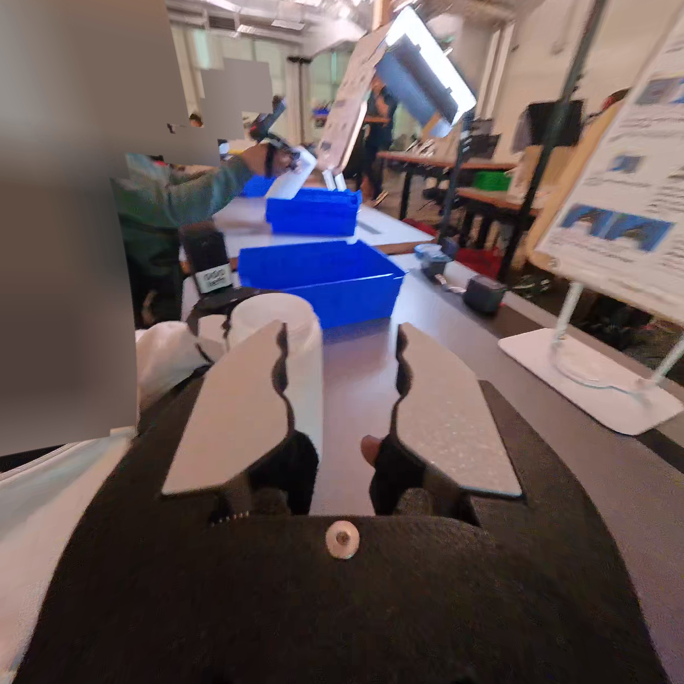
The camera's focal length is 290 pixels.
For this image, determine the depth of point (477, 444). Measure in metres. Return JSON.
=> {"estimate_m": 0.072}
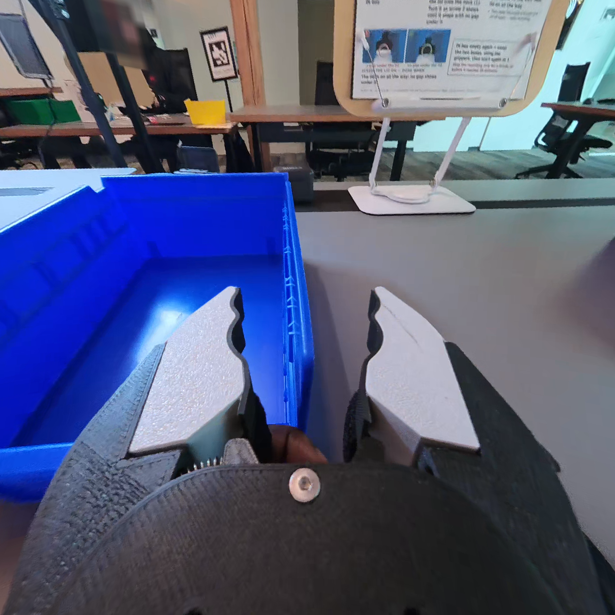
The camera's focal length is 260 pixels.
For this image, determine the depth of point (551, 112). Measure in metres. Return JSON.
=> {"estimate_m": 3.911}
